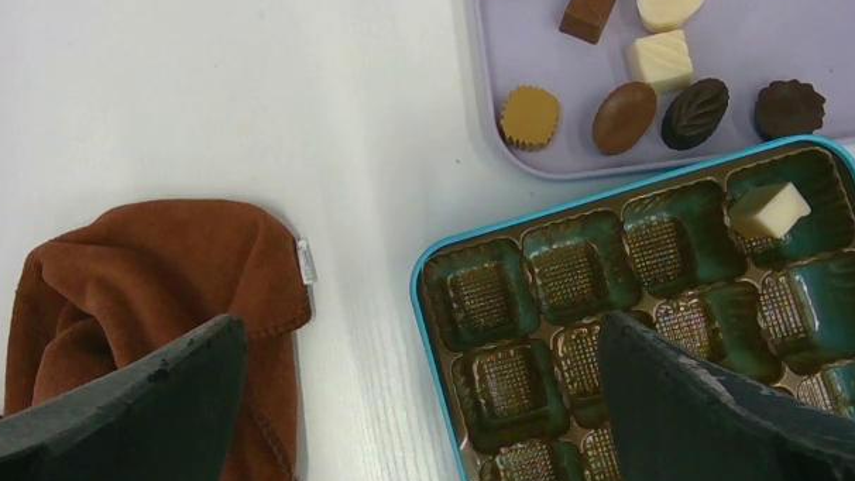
Q1. To push the purple tray located at (834, 11) aside, should the gripper travel along the right or left part of the frame?
A1. right

Q2. The purple tray located at (834, 11) sits toward which compass direction, west or east, if this photo was taken with the camera level and looking north?
A2. east

Q3. Suppose a fan blew on the reddish-brown cloth located at (170, 263) from the side that faces away from the centre of the picture. Which way would it get pushed, left or right?
A3. right

